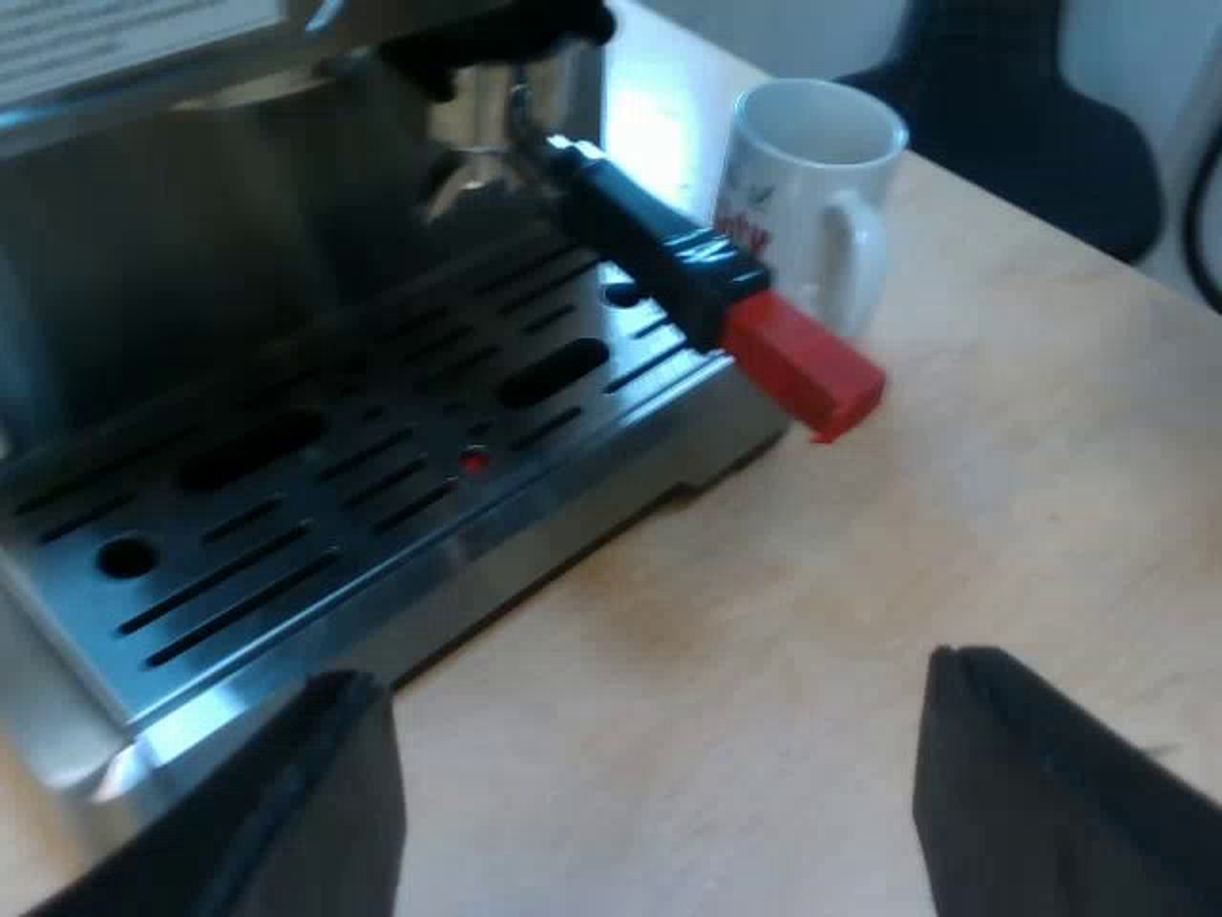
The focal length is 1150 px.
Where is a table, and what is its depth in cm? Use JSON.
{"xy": [955, 535], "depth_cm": 49.5}
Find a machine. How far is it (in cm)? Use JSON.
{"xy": [344, 478], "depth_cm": 40.0}
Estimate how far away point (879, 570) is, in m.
0.476
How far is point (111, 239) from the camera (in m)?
0.367
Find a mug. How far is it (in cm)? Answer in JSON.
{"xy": [810, 170], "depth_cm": 51.1}
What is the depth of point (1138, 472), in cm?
53.7
